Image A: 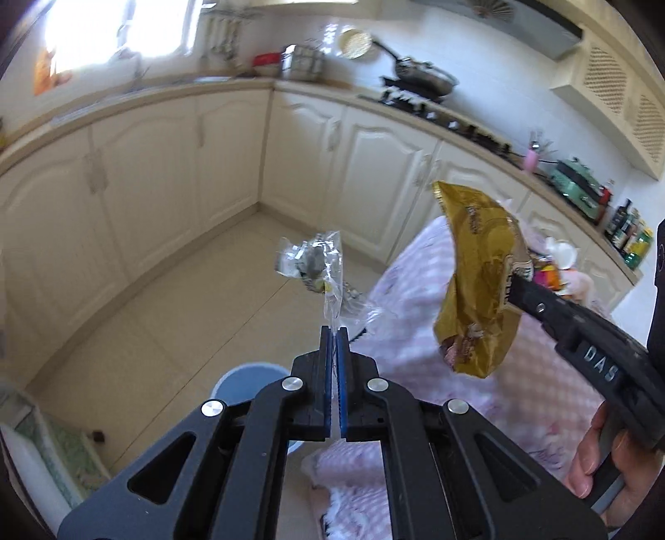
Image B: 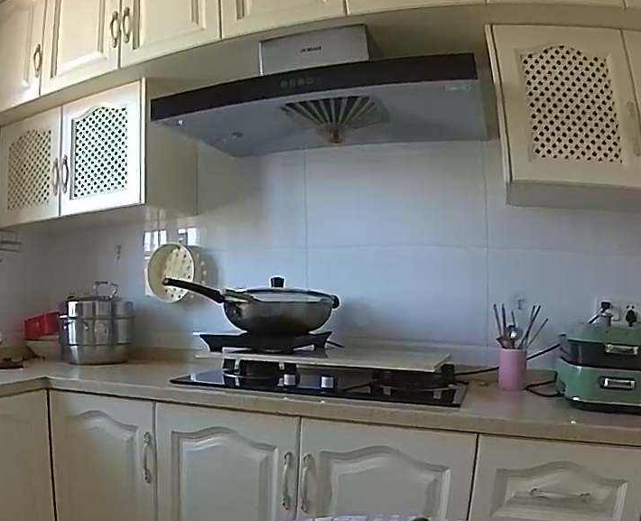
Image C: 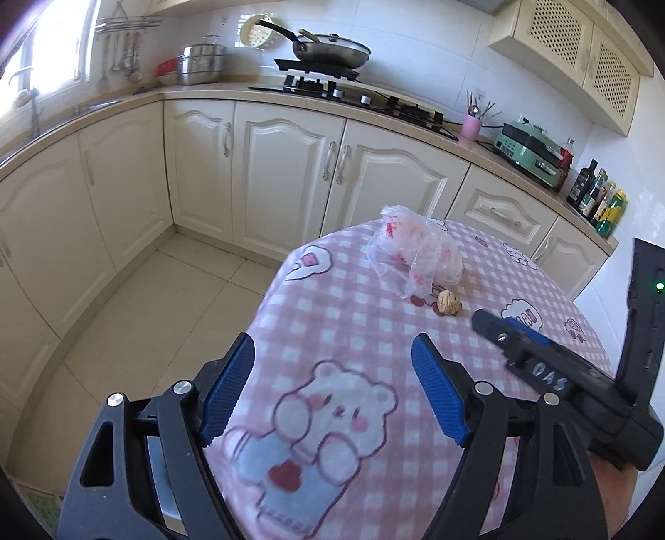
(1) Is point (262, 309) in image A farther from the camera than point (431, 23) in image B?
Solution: No.
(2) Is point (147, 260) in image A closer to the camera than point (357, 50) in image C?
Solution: No.
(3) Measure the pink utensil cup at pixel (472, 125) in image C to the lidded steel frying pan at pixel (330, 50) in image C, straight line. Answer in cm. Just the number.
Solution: 68.3
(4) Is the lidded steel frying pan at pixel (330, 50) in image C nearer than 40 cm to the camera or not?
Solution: No.
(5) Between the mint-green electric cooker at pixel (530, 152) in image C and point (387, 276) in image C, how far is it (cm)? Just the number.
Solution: 90.8
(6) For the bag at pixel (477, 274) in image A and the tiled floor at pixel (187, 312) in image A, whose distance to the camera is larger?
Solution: tiled floor
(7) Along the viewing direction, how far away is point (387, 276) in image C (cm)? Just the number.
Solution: 26.0
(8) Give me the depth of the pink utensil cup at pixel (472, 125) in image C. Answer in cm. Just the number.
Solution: 89.3
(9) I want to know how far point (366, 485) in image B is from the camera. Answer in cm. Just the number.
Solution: 117.7
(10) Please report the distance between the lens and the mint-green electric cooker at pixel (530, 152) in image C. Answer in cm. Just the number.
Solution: 66.6
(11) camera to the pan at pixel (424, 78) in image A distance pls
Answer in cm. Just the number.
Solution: 86.1
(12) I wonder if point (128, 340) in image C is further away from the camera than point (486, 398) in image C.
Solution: Yes.
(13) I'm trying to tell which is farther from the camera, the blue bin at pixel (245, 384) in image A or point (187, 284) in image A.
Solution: point (187, 284) in image A
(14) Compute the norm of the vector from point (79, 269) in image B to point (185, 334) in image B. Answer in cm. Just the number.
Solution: 58.7
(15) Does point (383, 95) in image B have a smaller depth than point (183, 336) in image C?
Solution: No.
